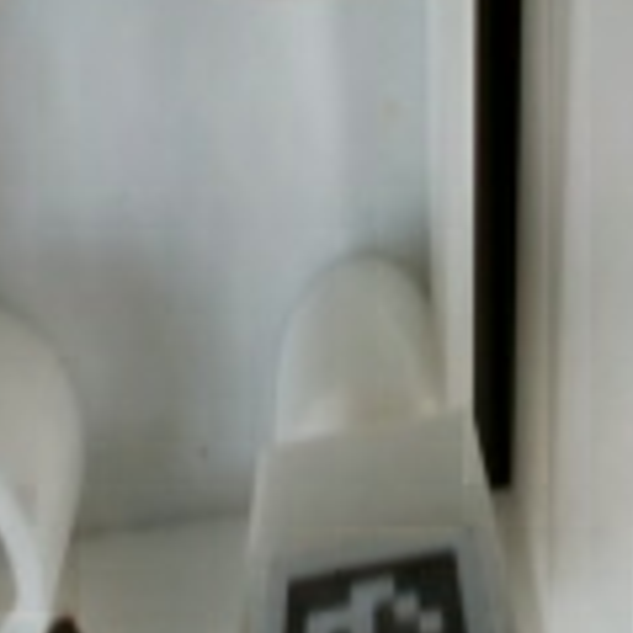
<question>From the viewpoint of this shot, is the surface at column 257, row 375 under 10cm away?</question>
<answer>No</answer>
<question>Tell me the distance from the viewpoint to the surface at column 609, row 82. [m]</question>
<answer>0.120m</answer>
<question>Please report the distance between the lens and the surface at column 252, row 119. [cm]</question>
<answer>14.8cm</answer>
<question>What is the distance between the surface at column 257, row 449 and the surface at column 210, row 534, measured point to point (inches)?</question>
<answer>0.5in</answer>
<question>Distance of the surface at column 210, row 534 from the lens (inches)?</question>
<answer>6.5in</answer>
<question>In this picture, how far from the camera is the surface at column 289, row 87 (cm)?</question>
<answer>14.6cm</answer>
